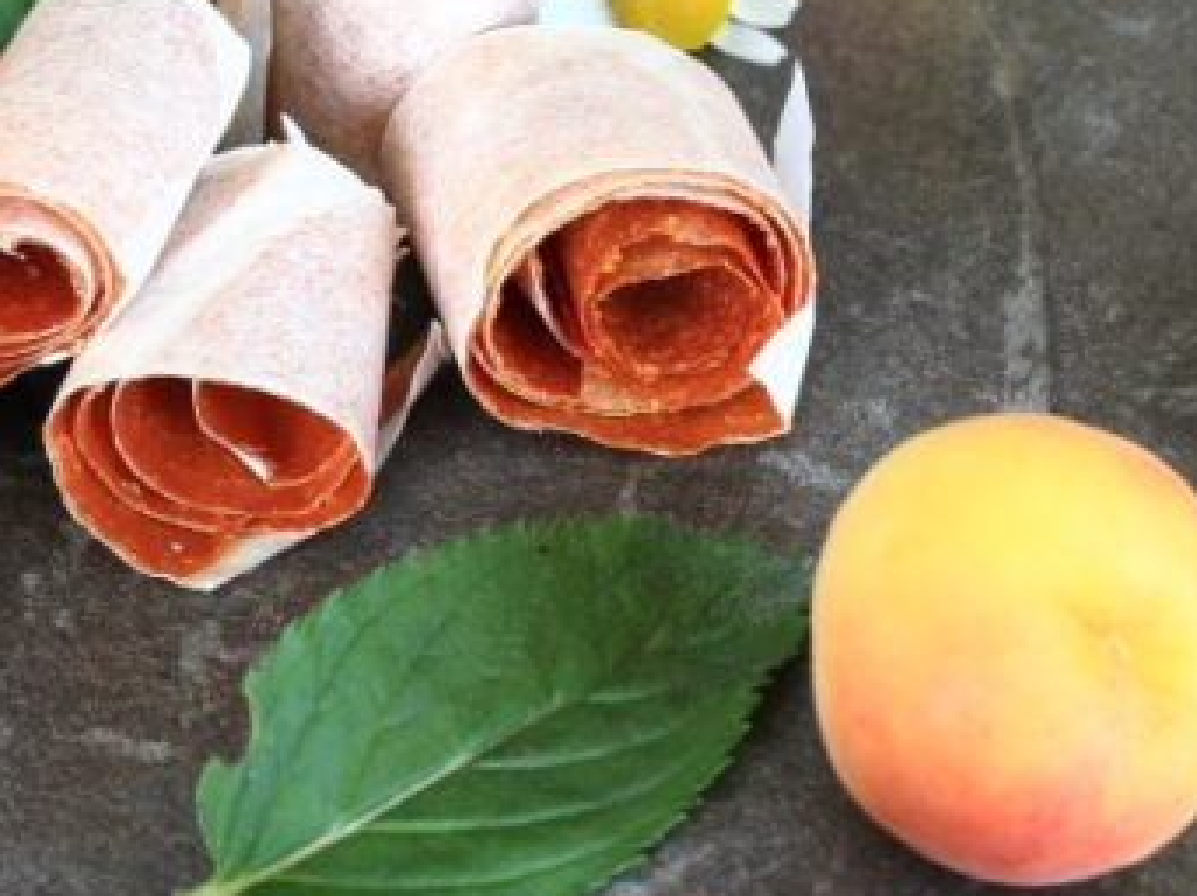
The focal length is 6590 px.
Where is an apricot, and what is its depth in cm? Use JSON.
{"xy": [1027, 649], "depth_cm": 60.7}
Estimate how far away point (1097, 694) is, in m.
0.605
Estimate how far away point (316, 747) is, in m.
0.622
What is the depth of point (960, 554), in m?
0.611
